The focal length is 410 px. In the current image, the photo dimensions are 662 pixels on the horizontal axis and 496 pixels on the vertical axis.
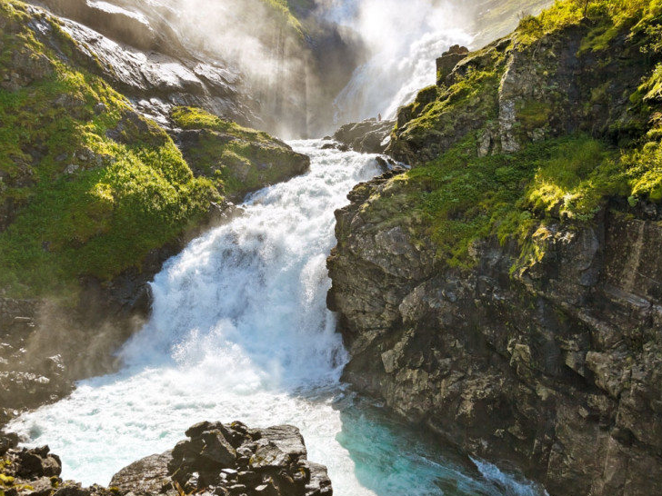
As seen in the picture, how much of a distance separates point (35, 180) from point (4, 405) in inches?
548

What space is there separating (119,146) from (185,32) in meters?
30.5

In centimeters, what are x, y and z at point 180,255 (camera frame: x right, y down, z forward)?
(-1019, 51, 2741)

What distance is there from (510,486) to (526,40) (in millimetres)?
19908

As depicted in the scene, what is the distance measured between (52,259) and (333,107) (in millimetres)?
53005

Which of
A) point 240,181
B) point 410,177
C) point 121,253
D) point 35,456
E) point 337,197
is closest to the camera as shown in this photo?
point 35,456

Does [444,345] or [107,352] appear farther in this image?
[107,352]

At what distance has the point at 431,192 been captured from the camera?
20014 millimetres

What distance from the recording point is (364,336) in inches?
785

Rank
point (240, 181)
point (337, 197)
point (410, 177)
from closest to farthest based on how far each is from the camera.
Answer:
point (410, 177)
point (337, 197)
point (240, 181)

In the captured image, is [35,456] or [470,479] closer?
[35,456]

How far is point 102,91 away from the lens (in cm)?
3139

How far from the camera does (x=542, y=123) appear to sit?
61.7ft

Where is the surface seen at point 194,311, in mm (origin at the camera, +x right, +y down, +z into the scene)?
(-8398, 3855, 24937)

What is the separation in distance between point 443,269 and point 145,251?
18.7 meters

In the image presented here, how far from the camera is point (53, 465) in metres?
12.3

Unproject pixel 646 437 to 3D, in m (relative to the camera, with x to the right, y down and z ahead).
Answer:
(8.48, 5.09, 11.49)

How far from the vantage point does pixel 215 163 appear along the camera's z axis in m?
34.9

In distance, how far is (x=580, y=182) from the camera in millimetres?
14615

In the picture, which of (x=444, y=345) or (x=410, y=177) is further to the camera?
(x=410, y=177)

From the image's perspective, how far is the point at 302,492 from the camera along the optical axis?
12.5m

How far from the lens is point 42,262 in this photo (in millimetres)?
22768

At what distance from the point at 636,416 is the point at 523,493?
179 inches
